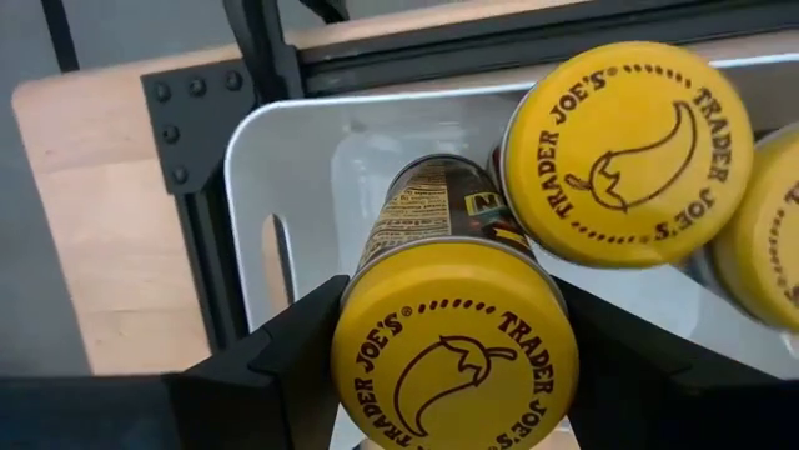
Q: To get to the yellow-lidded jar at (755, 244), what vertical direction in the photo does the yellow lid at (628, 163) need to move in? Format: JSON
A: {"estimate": "down"}
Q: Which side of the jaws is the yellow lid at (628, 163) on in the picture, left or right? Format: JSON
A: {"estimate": "right"}
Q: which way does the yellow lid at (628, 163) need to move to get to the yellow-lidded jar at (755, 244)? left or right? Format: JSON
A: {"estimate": "right"}
